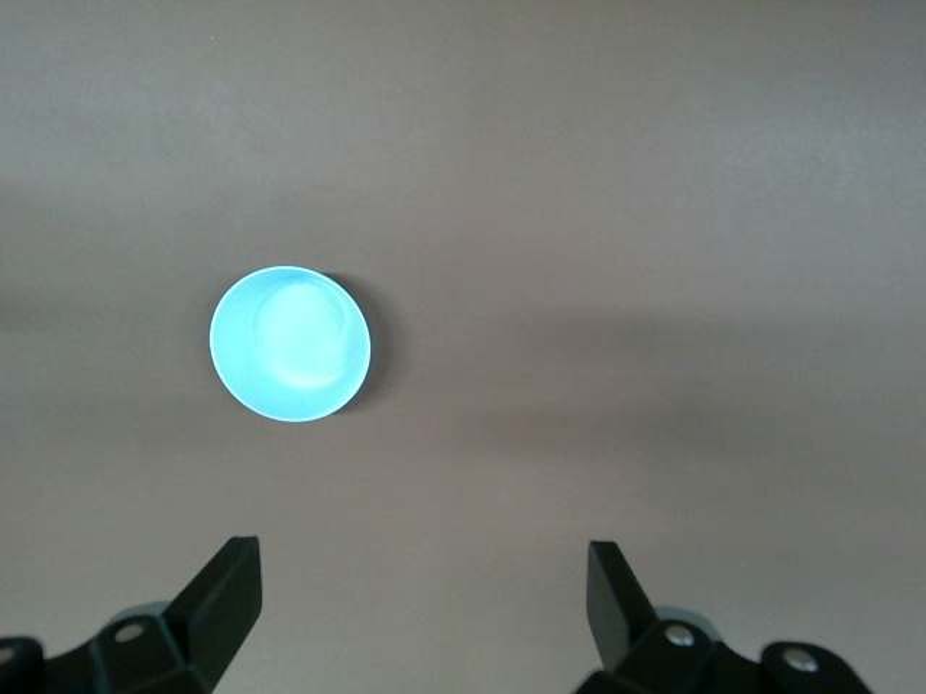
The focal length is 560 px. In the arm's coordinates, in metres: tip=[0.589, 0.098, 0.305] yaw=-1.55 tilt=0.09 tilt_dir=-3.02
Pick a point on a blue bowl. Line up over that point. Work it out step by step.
Blue bowl: at (287, 333)
Where the gripper would land: (446, 344)
Error right in the image ~ -0.130 m
Error up in the image ~ 0.014 m
Image right, in the arm's axes = (cos(yaw), sin(yaw)) = (cos(-1.55), sin(-1.55)) = (0.021, -1.000)
Image up, in the arm's axes = (-sin(yaw), cos(yaw)) = (1.000, 0.021)
Move = error right * image right + error up * image up = -0.130 * (0.021, -1.000) + 0.014 * (1.000, 0.021) = (0.011, 0.130) m
New position = tip + move = (0.589, 0.098) + (0.011, 0.130) = (0.600, 0.228) m
Length of the move = sqrt(0.011**2 + 0.130**2) = 0.130 m
Lined up to begin with (within 0.02 m)? 0.130 >= 0.02, so no
